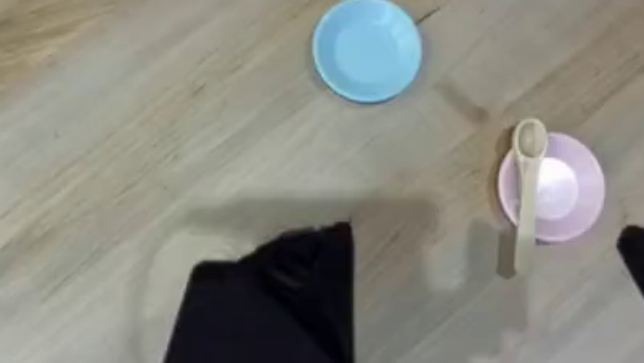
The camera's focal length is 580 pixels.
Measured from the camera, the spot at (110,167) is 0.417 meters away.
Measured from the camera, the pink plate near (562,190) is 0.419 meters away.
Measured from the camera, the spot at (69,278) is 0.405 meters away.
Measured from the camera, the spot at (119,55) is 0.429 meters away.
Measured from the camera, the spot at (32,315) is 0.401 meters away.
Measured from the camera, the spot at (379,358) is 0.402 meters away.
